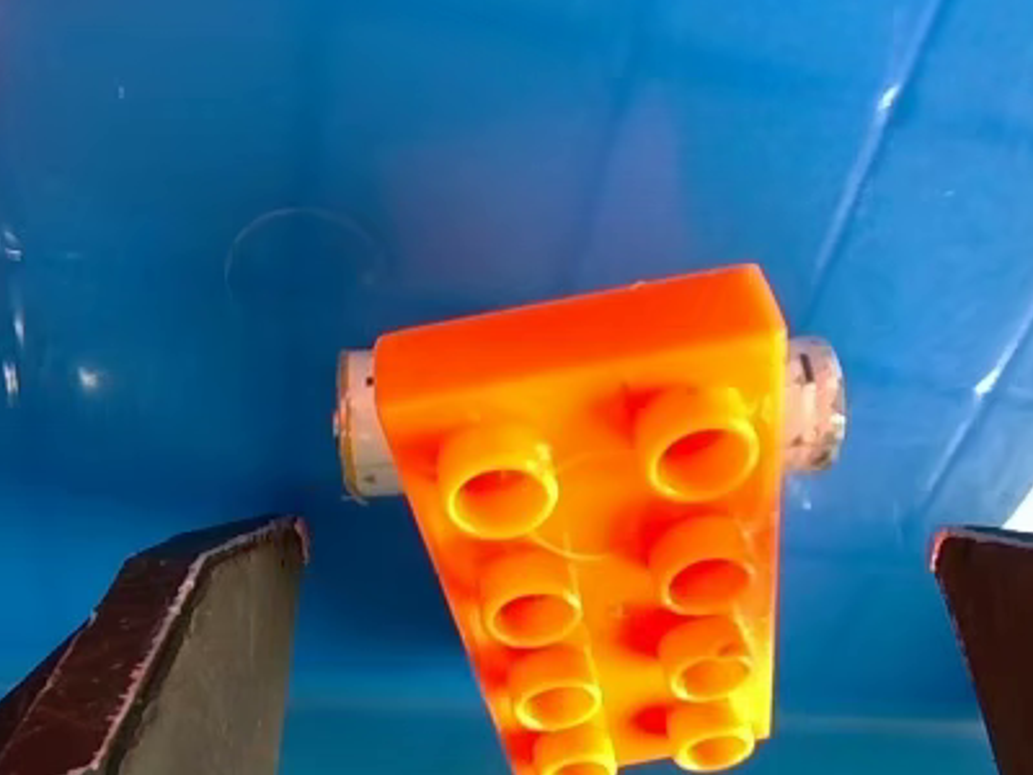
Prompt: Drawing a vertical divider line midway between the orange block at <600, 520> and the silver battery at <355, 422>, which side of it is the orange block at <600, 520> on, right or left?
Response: right

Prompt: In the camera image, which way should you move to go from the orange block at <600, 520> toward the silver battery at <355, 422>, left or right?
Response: left

